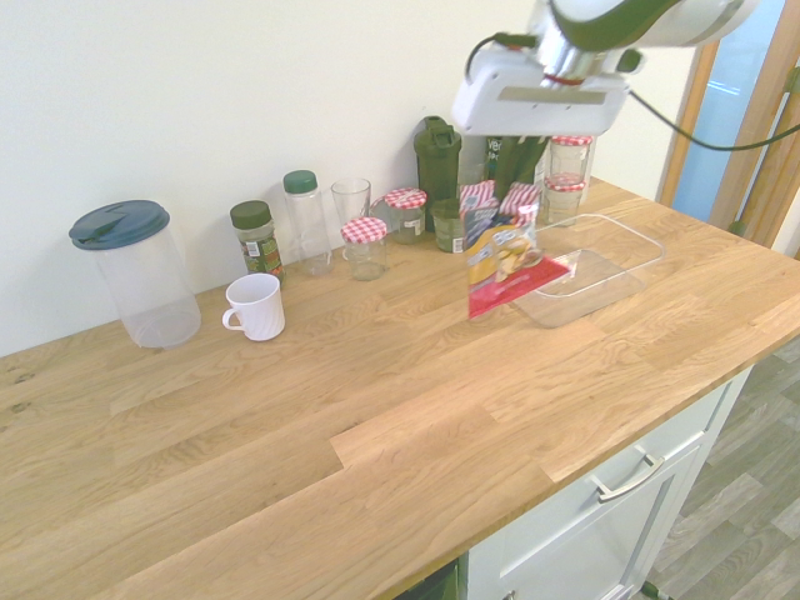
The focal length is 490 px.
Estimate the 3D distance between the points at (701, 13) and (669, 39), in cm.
2.4
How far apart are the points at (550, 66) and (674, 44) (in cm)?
11.4
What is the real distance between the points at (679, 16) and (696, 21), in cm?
2.8
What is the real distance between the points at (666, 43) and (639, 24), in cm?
7.1
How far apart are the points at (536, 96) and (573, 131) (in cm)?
7.7
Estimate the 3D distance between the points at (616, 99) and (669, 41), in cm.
17.4
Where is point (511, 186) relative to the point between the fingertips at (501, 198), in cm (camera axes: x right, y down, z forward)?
0.7, -0.9, -2.5
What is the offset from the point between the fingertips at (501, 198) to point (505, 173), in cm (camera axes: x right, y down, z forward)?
-0.4, -2.1, -4.1
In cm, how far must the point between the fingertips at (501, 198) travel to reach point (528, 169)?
5.1
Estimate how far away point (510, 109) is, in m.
0.51
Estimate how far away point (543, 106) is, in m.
0.52
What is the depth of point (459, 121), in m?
0.51
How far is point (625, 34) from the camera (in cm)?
33.7
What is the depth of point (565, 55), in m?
0.47
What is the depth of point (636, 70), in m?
0.51
